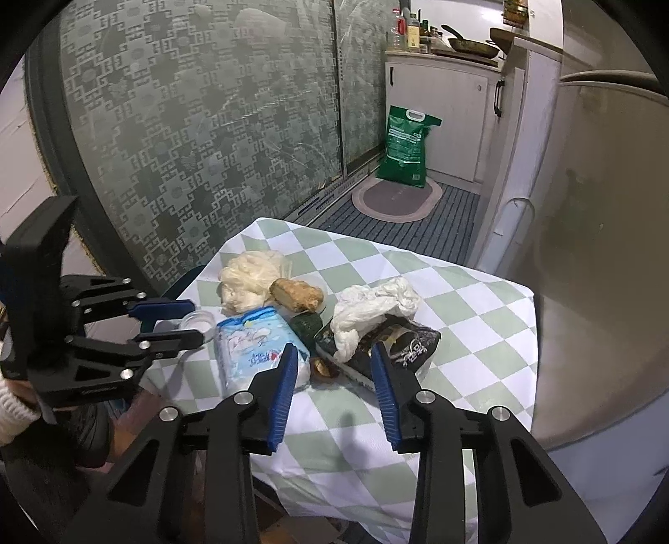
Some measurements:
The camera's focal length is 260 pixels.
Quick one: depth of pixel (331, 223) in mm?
1063 millimetres
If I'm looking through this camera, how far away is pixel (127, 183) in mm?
367 millimetres
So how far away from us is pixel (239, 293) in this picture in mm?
210 millimetres
